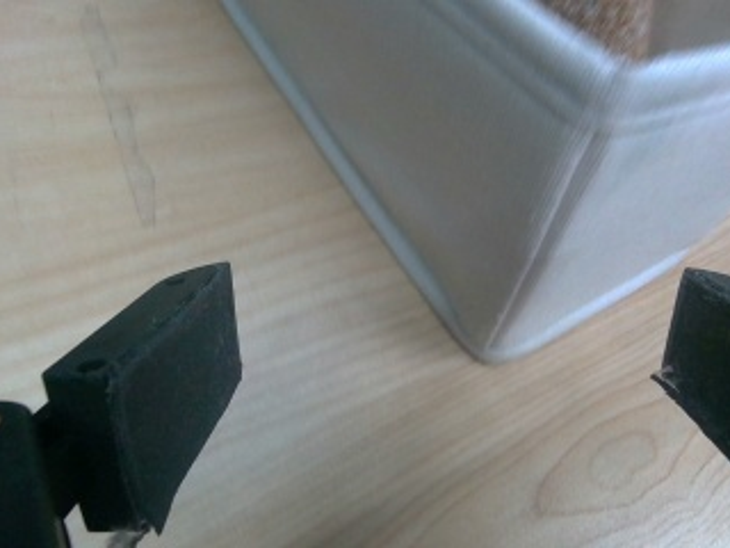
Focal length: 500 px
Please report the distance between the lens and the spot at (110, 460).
0.066 meters.

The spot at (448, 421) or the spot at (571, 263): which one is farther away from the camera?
The spot at (448, 421).

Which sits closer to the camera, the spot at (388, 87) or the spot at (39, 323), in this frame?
The spot at (388, 87).

